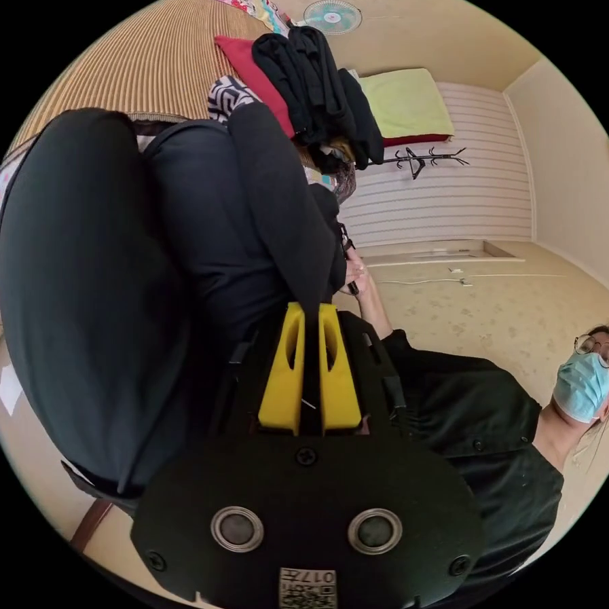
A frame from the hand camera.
The photo places the surface at x=345, y=187 at a depth of 90.3 centimetres.
In camera coordinates, the surface at x=309, y=451 has a depth of 4.8 centimetres.
Comparing how far the surface at x=378, y=144 and the surface at x=237, y=447 are from the camera, the farther is the surface at x=378, y=144.
